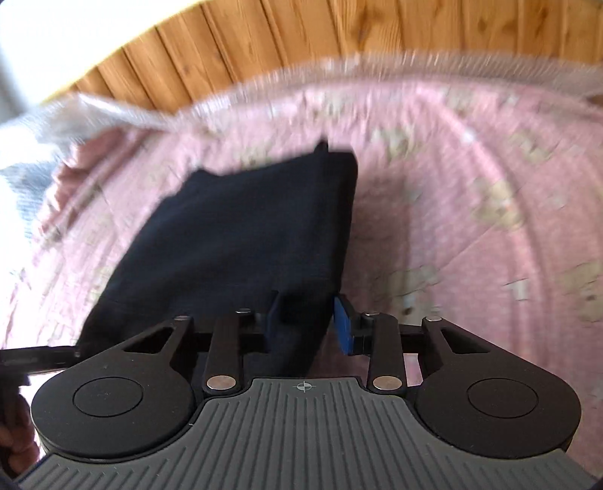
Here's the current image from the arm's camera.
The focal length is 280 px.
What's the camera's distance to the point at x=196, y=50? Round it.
32 cm.
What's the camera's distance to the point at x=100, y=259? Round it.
33 cm.
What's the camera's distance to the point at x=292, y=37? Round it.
30 cm.
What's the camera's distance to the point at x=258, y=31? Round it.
29 cm.
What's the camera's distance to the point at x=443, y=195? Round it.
24 cm.
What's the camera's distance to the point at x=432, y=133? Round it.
29 cm.
